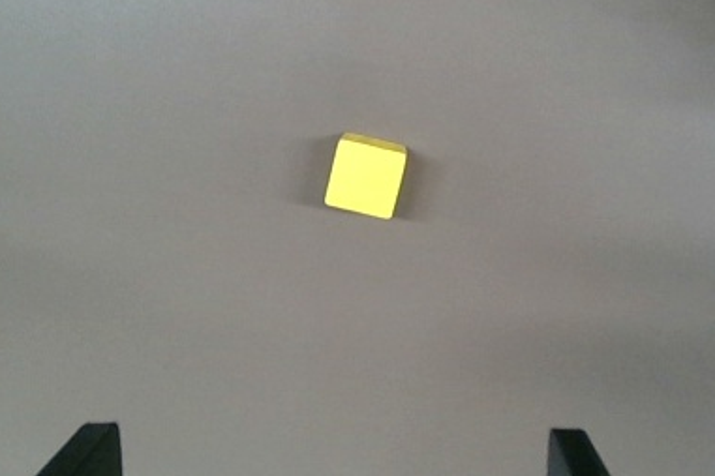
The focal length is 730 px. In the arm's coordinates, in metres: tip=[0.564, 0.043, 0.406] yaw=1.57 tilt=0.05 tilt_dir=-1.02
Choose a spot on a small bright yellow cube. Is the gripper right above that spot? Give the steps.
Small bright yellow cube: pixel (370, 165)
Going straight down, the gripper lands at: (390, 194)
Error right in the image ≈ -0.014 m
Error up in the image ≈ 0.021 m
Image right, in the arm's axes = (cos(yaw), sin(yaw)) = (cos(1.57), sin(1.57)) = (0.001, 1.000)
Image up, in the arm's axes = (-sin(yaw), cos(yaw)) = (-1.000, 0.001)
Move = error right × image right + error up × image up = -0.014 × (0.001, 1.000) + 0.021 × (-1.000, 0.001) = (-0.021, -0.014) m
Goal = tip + move = (0.564, 0.043) + (-0.021, -0.014) = (0.543, 0.029) m
Distance to move = √((-0.021)² + (-0.014)²) = 0.025 m
Lined up (within 0.02 m)? 0.025 ≥ 0.02, so no
